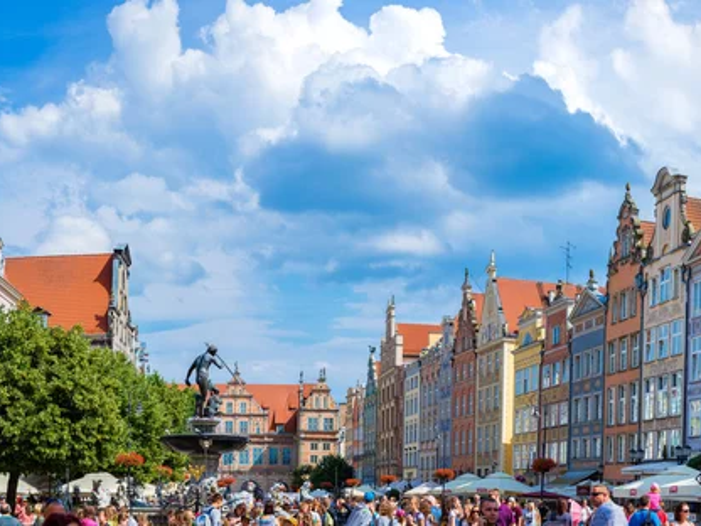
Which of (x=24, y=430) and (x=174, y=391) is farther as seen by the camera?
(x=174, y=391)

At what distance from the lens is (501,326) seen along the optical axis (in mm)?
75458

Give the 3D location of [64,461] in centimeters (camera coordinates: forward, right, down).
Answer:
(4388, -914, 634)

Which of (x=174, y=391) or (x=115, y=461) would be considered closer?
(x=115, y=461)

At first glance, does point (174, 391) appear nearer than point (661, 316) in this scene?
No

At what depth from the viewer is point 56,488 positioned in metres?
49.7

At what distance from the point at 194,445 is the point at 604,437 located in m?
34.5

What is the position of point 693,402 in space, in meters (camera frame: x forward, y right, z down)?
(48.62, 12.15, 4.92)

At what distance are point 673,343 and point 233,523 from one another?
34.7 metres

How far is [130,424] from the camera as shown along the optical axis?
61.4 metres

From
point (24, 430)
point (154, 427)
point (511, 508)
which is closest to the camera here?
point (511, 508)

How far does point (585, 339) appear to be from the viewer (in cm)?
6121

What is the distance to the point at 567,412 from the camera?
2503 inches

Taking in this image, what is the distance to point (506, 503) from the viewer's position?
2720cm

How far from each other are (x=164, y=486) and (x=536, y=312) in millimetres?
20556

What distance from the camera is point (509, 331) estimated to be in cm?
7502

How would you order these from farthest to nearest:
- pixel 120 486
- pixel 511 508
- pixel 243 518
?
pixel 120 486 > pixel 511 508 > pixel 243 518

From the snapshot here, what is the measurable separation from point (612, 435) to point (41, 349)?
82.4ft

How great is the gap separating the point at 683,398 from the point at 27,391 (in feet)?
76.0

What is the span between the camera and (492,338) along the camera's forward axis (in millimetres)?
77270

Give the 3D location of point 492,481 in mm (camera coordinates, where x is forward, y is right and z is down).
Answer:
(47012, 4878, 7476)

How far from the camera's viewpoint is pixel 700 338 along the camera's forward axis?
48593 millimetres

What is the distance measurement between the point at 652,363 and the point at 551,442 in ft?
44.5
